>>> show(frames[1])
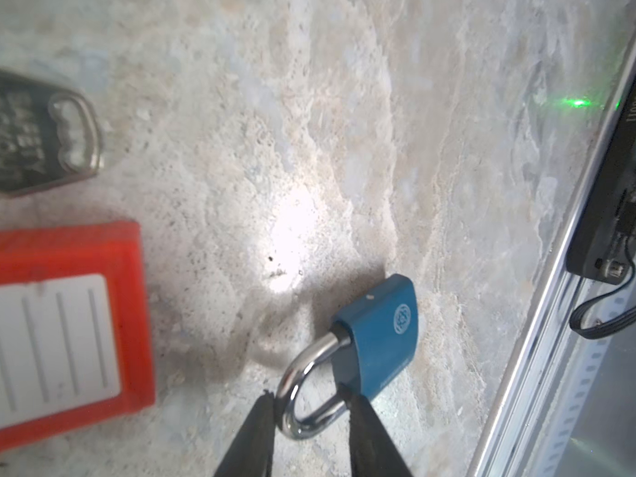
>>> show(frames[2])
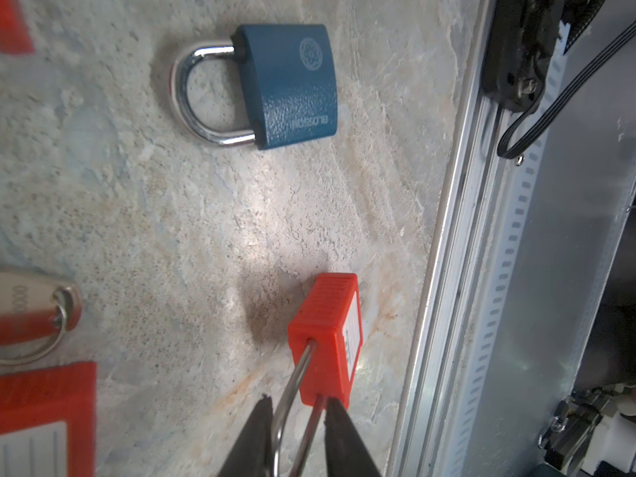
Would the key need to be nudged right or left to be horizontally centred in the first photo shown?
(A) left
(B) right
(B) right
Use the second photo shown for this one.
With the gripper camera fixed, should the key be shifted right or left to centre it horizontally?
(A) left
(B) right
(B) right
